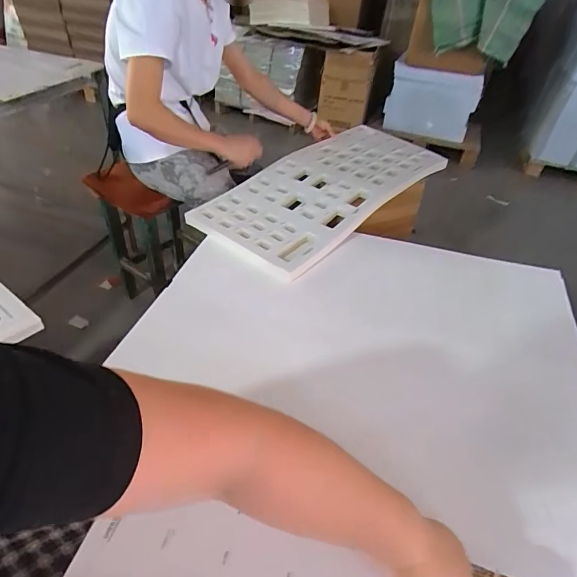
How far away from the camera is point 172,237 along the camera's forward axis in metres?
1.590

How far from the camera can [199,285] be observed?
0.867 m

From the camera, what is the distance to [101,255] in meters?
1.553

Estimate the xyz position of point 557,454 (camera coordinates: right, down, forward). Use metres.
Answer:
(0.424, 0.262, 0.635)

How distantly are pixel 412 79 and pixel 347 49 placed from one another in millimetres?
433

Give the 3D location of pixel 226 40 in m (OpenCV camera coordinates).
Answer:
(-0.185, -0.727, 1.220)

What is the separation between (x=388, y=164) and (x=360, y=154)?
0.319ft

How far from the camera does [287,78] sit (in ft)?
8.644

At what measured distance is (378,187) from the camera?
1.188 m

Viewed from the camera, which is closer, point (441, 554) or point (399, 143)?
point (441, 554)

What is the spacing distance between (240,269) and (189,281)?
114 mm

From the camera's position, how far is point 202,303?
85.1 centimetres

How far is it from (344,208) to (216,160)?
1.292 ft

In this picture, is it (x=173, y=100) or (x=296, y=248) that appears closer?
(x=296, y=248)

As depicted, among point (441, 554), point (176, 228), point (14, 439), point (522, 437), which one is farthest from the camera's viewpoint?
point (176, 228)

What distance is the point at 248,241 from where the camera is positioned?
0.987 m

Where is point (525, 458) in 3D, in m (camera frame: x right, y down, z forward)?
(0.378, 0.272, 0.640)

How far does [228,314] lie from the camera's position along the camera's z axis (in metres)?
0.845

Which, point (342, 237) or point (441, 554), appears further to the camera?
point (342, 237)

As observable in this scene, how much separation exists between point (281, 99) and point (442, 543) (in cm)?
133.3

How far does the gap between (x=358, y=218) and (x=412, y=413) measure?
0.548m

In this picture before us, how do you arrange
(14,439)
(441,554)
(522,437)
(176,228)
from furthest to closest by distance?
(176,228)
(522,437)
(441,554)
(14,439)

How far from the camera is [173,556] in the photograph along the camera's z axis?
1.286ft
